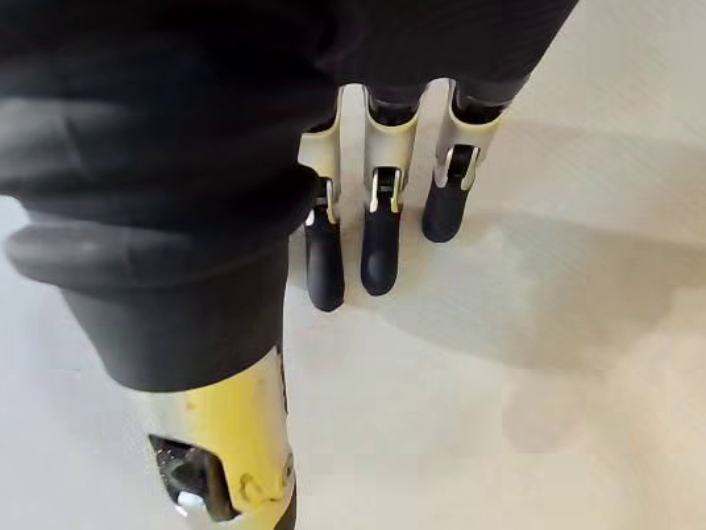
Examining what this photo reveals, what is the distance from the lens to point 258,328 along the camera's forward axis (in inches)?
2.43

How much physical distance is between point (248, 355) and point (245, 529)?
3.7cm

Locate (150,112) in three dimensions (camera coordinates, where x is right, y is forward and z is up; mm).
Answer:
(-22, 42, 16)

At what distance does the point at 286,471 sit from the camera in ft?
0.25

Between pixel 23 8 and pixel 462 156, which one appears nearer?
pixel 23 8

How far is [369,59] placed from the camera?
70 mm

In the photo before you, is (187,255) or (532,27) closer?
(187,255)

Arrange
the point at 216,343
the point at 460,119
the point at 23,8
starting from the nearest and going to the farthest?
the point at 23,8
the point at 216,343
the point at 460,119

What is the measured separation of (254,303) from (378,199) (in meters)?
0.09

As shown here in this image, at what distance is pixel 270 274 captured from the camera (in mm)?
60

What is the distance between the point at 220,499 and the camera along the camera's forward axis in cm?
6.7

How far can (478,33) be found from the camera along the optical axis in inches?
2.72

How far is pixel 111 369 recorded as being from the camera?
0.06 meters

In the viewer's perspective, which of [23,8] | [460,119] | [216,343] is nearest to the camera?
[23,8]

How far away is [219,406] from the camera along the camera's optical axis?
0.200 feet

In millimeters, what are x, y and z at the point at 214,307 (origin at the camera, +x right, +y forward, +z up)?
(-20, 55, -6)

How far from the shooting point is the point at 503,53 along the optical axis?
0.248 feet

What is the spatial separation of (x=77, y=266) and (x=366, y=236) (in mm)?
111

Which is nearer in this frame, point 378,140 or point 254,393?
point 254,393

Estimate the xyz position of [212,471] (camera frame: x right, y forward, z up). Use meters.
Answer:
(-0.024, 0.065, -0.035)

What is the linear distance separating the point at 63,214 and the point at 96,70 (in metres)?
0.02
